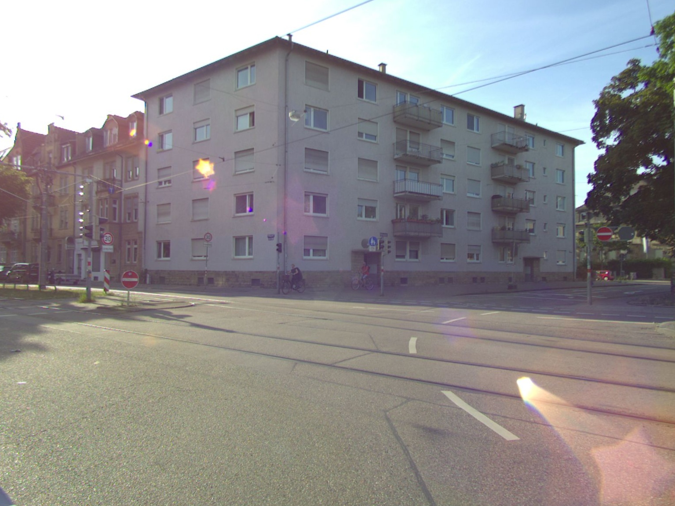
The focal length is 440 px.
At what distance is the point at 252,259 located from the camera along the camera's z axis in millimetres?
28847

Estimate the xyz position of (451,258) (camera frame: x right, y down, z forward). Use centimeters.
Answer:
(975, 48, 3798)

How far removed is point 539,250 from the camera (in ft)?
151

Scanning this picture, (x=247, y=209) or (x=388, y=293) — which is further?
(x=247, y=209)

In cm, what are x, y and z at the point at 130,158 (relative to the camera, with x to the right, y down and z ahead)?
(-1810, -804, 3766)

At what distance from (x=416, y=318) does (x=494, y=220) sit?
32.2 meters

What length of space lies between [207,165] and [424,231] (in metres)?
17.0

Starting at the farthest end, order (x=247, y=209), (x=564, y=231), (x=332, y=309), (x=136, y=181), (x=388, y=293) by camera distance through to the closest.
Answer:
1. (x=564, y=231)
2. (x=136, y=181)
3. (x=247, y=209)
4. (x=388, y=293)
5. (x=332, y=309)

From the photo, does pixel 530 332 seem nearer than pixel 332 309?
Yes

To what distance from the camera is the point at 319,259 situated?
2987cm

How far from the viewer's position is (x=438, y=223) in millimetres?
35097

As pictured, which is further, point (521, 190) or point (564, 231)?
point (564, 231)

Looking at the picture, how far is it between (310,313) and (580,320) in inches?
291

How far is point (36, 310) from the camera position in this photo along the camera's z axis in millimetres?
13988

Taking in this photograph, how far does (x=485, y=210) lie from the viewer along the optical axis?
4078 cm

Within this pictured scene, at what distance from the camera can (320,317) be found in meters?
12.5

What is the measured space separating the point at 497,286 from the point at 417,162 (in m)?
12.3

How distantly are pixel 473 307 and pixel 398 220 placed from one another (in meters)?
17.0

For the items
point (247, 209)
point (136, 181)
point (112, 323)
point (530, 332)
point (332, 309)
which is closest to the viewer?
point (530, 332)

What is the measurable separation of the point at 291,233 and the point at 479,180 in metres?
20.5

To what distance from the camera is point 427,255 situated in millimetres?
36005

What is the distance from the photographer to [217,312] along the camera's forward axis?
43.0 feet

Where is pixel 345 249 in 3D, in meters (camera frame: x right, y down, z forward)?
(0.56, -0.23, 31.07)
